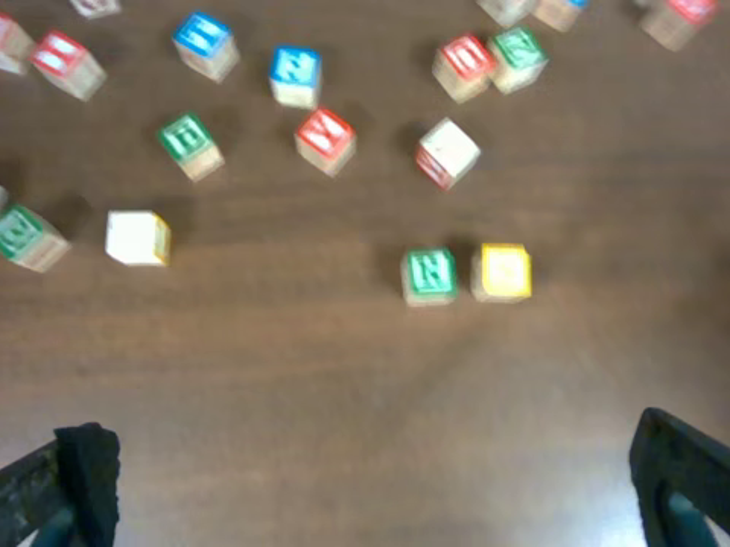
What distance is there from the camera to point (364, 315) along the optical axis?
0.36 meters

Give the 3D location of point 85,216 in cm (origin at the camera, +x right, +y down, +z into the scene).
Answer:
(-20.8, -4.3, 36.4)

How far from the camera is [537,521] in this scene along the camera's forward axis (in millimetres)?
331

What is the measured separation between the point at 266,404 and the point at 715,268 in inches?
13.83

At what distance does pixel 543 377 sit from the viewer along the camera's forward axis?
353 millimetres

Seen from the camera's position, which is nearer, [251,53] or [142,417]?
[142,417]

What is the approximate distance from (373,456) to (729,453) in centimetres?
28.3

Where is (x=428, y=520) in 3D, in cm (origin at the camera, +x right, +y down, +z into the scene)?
(4.2, 16.5, 32.8)

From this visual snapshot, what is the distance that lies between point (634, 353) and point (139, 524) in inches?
14.30

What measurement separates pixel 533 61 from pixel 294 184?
206 mm

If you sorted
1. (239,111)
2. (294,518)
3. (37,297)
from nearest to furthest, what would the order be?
(294,518) → (37,297) → (239,111)

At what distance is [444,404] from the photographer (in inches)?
13.60

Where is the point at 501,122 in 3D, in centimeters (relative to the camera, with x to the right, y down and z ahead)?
(10.9, -12.2, 39.7)

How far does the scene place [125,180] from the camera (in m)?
0.37

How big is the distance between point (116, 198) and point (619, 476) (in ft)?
1.36

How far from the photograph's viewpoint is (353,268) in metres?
0.36

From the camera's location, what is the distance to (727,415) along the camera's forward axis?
0.35 metres

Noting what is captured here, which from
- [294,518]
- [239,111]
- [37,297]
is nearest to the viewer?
[294,518]

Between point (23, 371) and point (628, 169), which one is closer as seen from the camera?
point (23, 371)

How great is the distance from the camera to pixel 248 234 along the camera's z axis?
36.7 cm

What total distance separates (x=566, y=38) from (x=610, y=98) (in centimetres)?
6.4

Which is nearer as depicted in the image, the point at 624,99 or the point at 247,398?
the point at 247,398

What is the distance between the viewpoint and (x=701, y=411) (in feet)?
1.16
